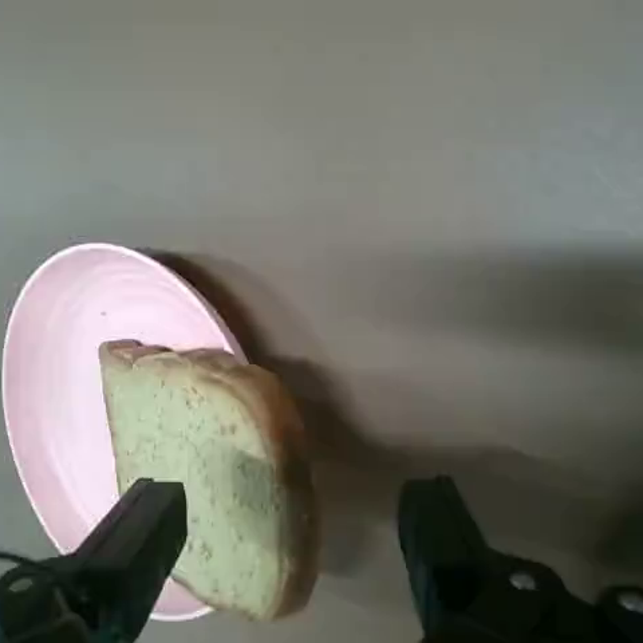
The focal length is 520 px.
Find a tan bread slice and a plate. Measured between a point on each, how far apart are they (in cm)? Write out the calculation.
Tan bread slice: at (198, 418), depth: about 20.5 cm
Plate: at (94, 294), depth: about 27.9 cm
Offset in the image plane: about 9.3 cm
Depth offset = 27.9 - 20.5 = 7.4 cm
Straight-line distance = sqrt(offset in the image plane^2 + depth offset^2) = sqrt(9.3^2 + 7.4^2) = 11.9 cm
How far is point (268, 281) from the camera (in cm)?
24.0
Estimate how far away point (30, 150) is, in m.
0.313
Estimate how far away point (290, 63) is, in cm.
21.8
